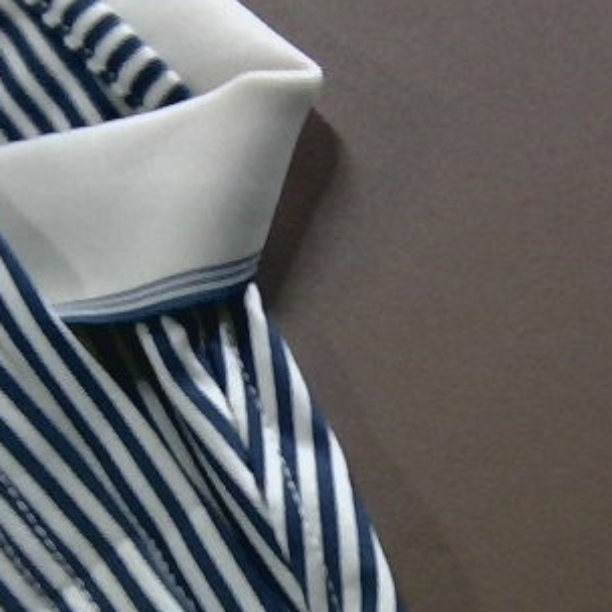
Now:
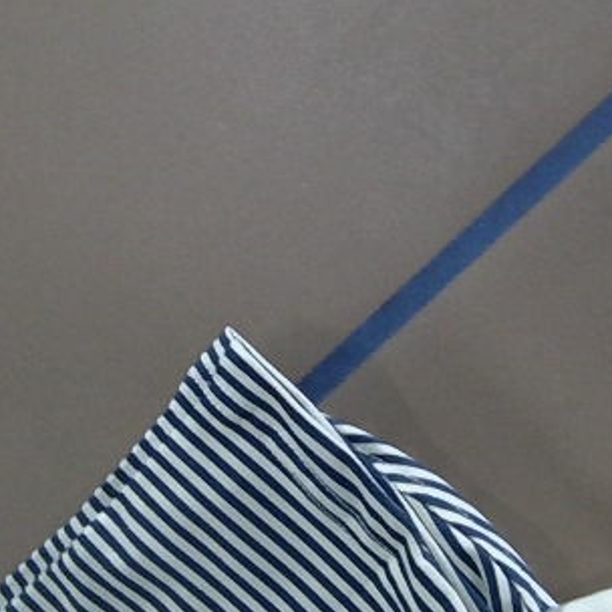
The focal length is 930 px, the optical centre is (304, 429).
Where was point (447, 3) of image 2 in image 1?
out of view
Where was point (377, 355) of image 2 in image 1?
out of view
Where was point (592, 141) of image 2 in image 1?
out of view
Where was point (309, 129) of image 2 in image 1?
out of view
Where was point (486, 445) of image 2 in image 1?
out of view
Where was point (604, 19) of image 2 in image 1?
out of view
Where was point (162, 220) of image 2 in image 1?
out of view
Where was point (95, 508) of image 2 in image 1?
out of view
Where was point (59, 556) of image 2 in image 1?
out of view
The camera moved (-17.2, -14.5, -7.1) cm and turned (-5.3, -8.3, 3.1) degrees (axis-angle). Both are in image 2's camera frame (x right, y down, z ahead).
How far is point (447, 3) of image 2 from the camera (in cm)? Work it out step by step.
Same point in image 1: out of view, so can't triangulate
Depth by eye ≈ 30.2 cm
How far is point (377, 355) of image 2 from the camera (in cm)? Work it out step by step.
Same point in image 1: out of view, so can't triangulate
Depth by eye ≈ 29.9 cm
